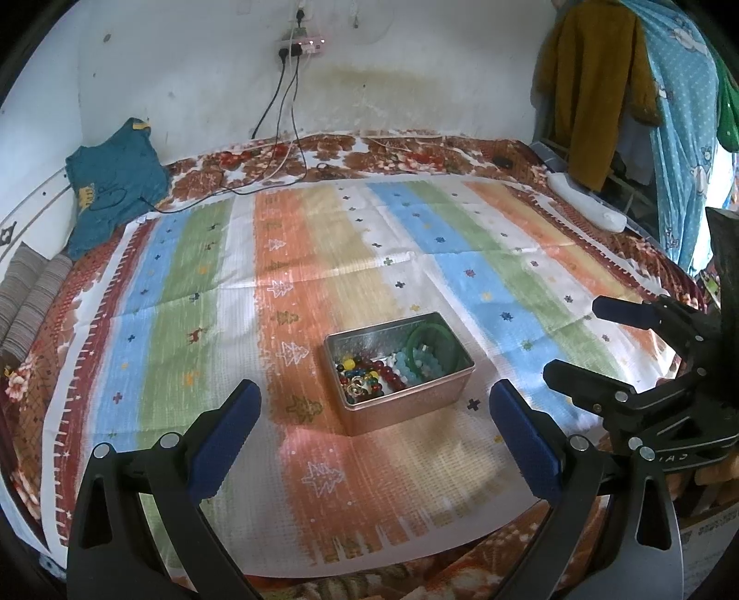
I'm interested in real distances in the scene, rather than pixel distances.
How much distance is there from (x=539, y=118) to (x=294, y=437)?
5.377 ft

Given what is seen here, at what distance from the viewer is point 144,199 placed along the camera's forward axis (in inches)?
24.23

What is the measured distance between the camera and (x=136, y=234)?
52.9cm

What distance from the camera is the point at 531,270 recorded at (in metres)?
0.530

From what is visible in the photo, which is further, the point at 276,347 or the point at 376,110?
the point at 376,110

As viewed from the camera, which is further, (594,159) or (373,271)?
(594,159)

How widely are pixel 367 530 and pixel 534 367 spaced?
0.992 ft

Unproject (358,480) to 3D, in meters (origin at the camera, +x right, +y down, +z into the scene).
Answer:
(-0.015, 0.169, 0.234)

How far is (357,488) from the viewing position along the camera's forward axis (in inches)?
8.95

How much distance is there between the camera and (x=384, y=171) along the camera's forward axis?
85.3 cm

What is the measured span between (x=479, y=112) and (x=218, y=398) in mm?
1385

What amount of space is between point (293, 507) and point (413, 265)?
41.0 centimetres

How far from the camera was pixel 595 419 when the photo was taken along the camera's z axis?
0.277 metres

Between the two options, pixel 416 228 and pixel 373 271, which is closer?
pixel 373 271

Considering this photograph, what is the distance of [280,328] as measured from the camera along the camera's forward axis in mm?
371

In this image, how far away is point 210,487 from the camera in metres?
0.064

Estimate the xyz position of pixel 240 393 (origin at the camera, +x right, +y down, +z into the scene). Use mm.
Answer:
(-51, 34, 97)

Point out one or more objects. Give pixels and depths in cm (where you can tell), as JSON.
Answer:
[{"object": "teal garment", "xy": [113, 189]}, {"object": "green bangle", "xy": [432, 342]}, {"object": "mixed coloured bead strand", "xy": [358, 379]}, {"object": "striped cloth", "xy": [324, 259], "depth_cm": 49.6}, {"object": "metal tin", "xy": [418, 398], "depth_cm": 26.6}, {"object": "light blue bead bracelet", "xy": [411, 362]}]
